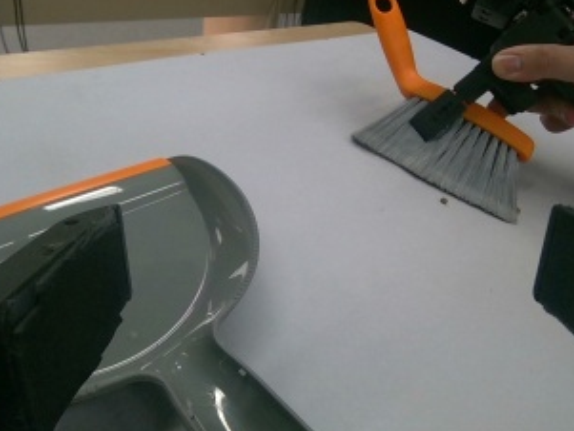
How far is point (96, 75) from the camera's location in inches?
14.66

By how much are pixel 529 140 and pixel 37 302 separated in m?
0.365

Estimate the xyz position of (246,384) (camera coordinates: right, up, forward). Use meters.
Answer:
(-0.014, -0.059, 0.145)

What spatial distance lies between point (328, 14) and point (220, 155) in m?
1.288

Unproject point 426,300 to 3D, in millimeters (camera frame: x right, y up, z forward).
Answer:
(77, -47, 229)

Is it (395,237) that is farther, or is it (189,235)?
(395,237)

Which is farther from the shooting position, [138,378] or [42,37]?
[42,37]

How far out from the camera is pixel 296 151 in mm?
326

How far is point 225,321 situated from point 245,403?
59mm

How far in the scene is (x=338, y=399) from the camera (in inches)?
6.97

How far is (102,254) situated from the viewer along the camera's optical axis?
0.079 meters

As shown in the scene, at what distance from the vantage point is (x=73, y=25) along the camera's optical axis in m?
1.313

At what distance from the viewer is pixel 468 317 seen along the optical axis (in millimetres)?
225

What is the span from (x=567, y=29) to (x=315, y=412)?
29.7cm

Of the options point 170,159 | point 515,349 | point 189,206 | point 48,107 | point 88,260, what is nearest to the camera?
point 88,260

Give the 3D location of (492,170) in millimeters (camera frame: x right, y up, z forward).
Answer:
(165, 36, 329)

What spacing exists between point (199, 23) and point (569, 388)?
1.650m

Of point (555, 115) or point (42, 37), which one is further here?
point (42, 37)

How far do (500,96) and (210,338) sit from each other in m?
0.283

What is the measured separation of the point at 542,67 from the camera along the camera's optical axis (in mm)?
279

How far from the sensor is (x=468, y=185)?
1.048 ft

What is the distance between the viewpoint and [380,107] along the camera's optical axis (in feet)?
1.377

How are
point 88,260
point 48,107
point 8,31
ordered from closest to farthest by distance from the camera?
1. point 88,260
2. point 48,107
3. point 8,31
